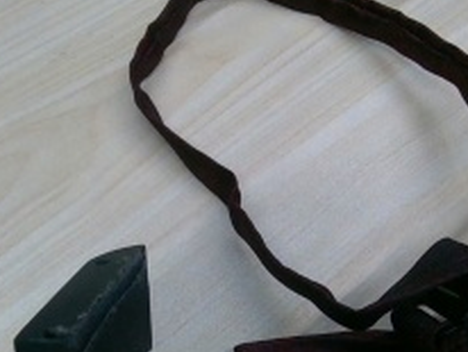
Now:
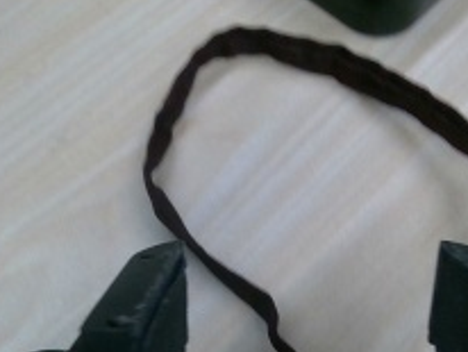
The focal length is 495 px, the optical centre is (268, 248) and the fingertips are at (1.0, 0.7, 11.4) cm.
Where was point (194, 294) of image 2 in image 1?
[165, 186]
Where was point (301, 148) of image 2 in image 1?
[282, 70]
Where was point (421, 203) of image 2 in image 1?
[392, 120]
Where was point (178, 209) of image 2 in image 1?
[161, 112]
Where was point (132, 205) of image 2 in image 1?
[118, 109]
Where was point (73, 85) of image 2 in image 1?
[81, 11]
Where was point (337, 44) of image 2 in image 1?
out of view
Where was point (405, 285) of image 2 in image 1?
[372, 187]
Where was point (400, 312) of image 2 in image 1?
[366, 210]
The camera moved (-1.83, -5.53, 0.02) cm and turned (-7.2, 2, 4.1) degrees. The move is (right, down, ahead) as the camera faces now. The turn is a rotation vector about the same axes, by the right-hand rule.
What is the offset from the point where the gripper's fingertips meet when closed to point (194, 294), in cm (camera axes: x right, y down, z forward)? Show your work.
Same point in image 1: (165, 186)
Lens distortion: small
With the camera's turn undone = (165, 186) rotated by (7.2, -2, -4.1) degrees = (138, 129)
Disparity in y = 129 − 294 = -165 px
Pixels from centre = 129 − 248 = -119 px
Depth = (focal length × move down − pixels from centre × move ahead) / disparity = (495 × (-5.53) − (-119) × 0.02) / (-165) = (-2737.35 − (-2.38)) / (-165) = -2734.97 / (-165) = 16.6 cm
Right of the camera = (x − centre x) × depth / focal length = (194 − 268) × 16.6 / 495 = -2.5 cm
Down from the camera = (y − centre y) × depth / focal length = (294 − 248) × 16.6 / 495 = 1.5 cm
Offset = (right, down, depth) − fingertips = (-2.5, 1.5, 16.6) − (1.0, 0.7, 11.4) = (-3.5, 0.8, 5.2) cm
Would the fingertips close on that exact spot? no
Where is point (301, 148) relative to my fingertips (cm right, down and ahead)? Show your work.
Same point in image 1: (282, 70)
Lens distortion: small
With the camera's turn undone = (282, 70) rotated by (7.2, -2, -4.1) degrees = (249, -4)
Disparity in y = -4 − 148 = -152 px
Pixels from centre = -4 − 248 = -252 px
Depth = (focal length × move down − pixels from centre × move ahead) / disparity = (495 × (-5.53) − (-252) × 0.02) / (-152) = (-2737.35 − (-5.04)) / (-152) = -2732.31 / (-152) = 18.0 cm
Right of the camera = (x − centre x) × depth / focal length = (301 − 268) × 18.0 / 495 = 1.2 cm
Down from the camera = (y − centre y) × depth / focal length = (148 − 248) × 18.0 / 495 = -3.6 cm
Offset = (right, down, depth) − fingertips = (1.2, -3.6, 18.0) − (1.0, 0.7, 11.4) = (0.2, -4.3, 6.6) cm
Would the fingertips close on that exact spot? no
